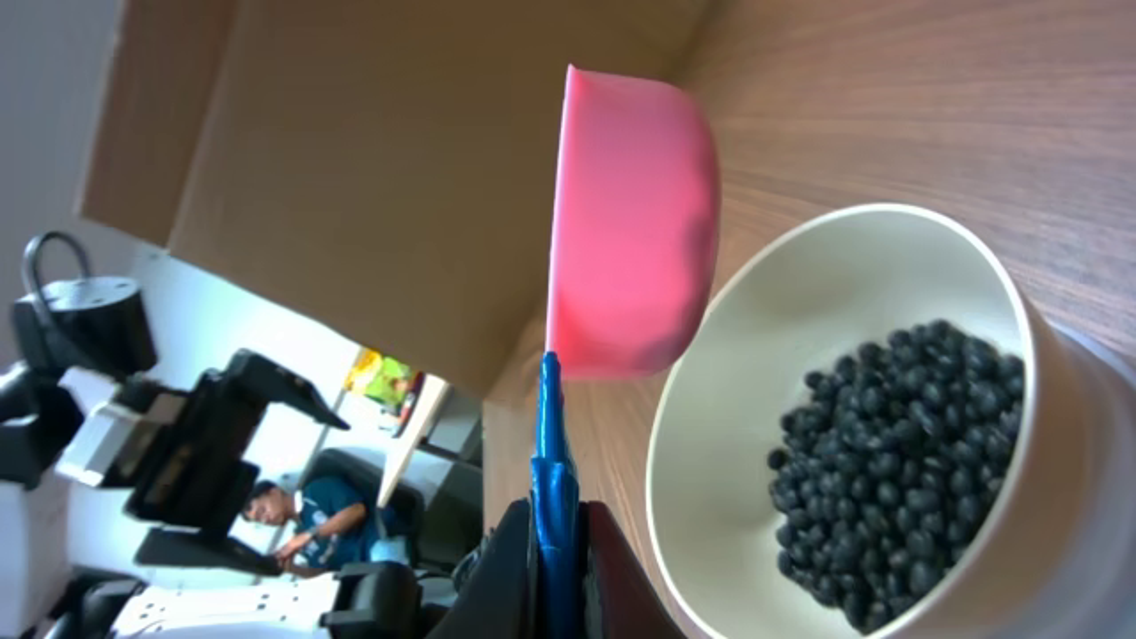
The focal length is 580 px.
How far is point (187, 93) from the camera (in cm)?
82.2
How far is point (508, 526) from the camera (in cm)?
8.1
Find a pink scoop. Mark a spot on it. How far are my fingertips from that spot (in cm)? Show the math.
Where the fingertips would meet: pixel (560, 529), depth: about 9.5 cm
Pink scoop: pixel (636, 171), depth: about 12.8 cm
Forward = object depth - fingertip depth = 12.8 - 9.5 = 3.3 cm
Right of the fingertips: about 1.7 cm
Down from the fingertips: about -6.8 cm
Straight-line distance = sqrt(forward^2 + right^2 + down^2) = sqrt(3.3^2 + 1.7^2 + (-6.8)^2) = 7.7 cm
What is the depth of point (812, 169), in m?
0.44
